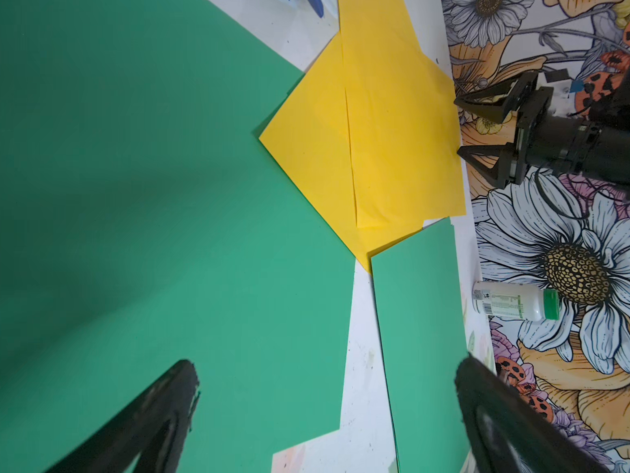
To point right at the yellow sheet at (402, 111), I need to shift 8.2 centimetres right and 5.2 centimetres up.
The lateral correction needed for the green sheet at (416, 268) is to the right.
In the pointing direction, the distance still to close between the jaws and the yellow sheet at (402, 111) is 27.0 centimetres.
The fingertips would draw level with the green sheet at (416, 268) after a forward move of 18.9 centimetres.
